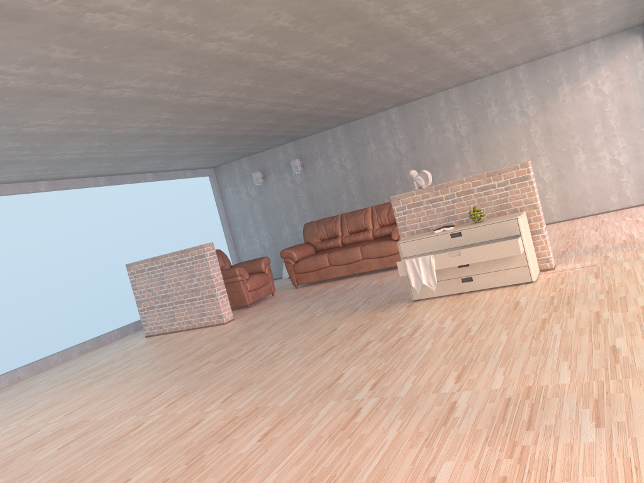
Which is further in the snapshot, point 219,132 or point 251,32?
point 219,132

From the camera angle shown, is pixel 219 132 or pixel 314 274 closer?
pixel 219 132

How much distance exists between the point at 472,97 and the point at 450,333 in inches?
229

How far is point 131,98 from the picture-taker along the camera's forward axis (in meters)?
4.90

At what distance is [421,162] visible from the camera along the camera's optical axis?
9386 millimetres

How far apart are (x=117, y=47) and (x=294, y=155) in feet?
22.3

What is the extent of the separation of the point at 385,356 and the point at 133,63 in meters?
2.77

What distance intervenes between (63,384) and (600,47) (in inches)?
325

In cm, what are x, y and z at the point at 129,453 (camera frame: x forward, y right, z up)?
(328, -113, -125)

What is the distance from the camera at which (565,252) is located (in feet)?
19.8

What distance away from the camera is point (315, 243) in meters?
9.29

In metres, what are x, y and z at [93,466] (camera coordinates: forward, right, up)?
(3.23, -1.32, -1.30)

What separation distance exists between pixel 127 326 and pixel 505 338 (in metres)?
6.51

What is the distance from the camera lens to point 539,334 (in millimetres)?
3507

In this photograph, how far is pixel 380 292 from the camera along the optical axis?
649 cm

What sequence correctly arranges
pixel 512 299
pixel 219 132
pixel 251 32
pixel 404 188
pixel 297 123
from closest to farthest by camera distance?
1. pixel 251 32
2. pixel 512 299
3. pixel 219 132
4. pixel 297 123
5. pixel 404 188

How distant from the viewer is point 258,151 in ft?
34.6

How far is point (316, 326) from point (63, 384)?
2793mm

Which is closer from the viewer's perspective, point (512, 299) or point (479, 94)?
point (512, 299)

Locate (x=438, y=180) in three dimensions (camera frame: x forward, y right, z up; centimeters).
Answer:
(932, 194, 102)

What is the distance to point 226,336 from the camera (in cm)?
623

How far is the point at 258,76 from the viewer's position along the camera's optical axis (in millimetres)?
5262

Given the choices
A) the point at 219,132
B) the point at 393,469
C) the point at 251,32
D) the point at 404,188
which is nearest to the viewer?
the point at 393,469
